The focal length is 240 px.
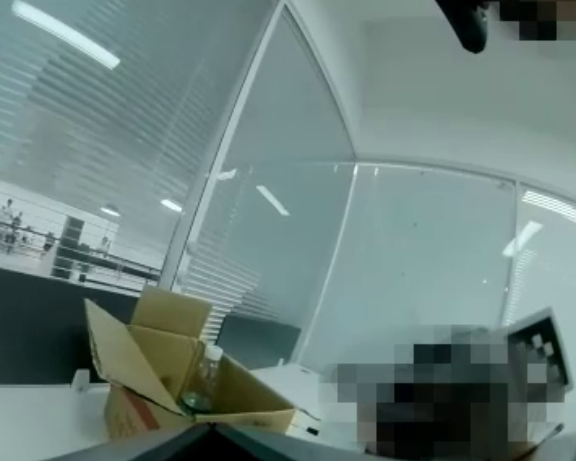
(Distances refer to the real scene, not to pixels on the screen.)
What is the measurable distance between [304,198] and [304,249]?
0.884ft

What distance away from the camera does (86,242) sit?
0.433 m

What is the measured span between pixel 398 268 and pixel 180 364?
1.568 metres

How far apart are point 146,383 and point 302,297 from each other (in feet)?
4.370

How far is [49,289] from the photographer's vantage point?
310 mm

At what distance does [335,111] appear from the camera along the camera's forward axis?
5.280ft

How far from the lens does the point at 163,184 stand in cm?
61.2

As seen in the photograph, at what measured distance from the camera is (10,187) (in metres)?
0.291

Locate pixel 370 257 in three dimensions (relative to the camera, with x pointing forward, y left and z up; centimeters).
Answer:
(176.0, -57.6, -16.9)

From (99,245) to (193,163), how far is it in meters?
0.364

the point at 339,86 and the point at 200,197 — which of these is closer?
the point at 200,197

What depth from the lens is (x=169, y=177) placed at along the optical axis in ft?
2.059

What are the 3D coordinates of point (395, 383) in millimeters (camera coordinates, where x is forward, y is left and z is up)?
(163, -87, -107)

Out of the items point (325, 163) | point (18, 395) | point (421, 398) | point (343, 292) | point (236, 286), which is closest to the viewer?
point (421, 398)

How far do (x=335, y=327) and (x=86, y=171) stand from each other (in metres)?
1.633

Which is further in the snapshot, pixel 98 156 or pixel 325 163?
pixel 325 163

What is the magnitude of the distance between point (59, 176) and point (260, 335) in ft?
3.167

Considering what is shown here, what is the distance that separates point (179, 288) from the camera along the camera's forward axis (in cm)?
63.0

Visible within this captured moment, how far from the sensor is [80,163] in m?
0.418

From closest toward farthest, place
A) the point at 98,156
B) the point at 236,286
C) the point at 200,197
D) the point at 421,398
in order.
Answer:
the point at 421,398
the point at 98,156
the point at 200,197
the point at 236,286

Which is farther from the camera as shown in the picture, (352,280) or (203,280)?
(352,280)

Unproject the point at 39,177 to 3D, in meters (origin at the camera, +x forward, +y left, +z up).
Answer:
(0.343, 0.476, 0.147)

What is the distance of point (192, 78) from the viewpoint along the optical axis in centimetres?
66.3
